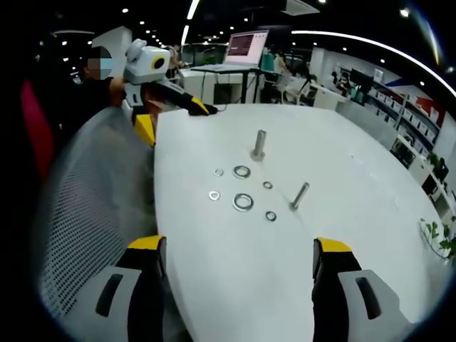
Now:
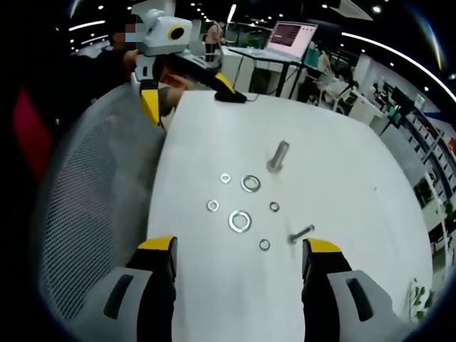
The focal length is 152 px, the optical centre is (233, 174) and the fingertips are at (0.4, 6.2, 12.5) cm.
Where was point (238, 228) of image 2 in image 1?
[242, 208]
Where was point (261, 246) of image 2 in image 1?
[268, 217]
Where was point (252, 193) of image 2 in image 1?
[245, 179]
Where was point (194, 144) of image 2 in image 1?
[182, 153]
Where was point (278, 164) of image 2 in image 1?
[260, 152]
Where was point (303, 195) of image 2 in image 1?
[289, 172]
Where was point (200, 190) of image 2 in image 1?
[199, 186]
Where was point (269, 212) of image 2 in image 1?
[265, 190]
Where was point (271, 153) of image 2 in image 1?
[251, 145]
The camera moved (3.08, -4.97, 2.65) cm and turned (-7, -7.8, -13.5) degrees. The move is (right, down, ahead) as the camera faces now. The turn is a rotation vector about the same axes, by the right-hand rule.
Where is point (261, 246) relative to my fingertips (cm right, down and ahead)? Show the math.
Match in image 1: (268, 217)
Lens distortion: too large to triangulate
Depth ≈ 20.2 cm
Right of the camera ≈ 4.2 cm
Down from the camera ≈ 10.5 cm
Offset = (right, down, depth) - fingertips = (4.2, 10.5, 20.2) - (0.4, 6.2, 12.5) = (3.8, 4.3, 7.7) cm
Between the fingers? no
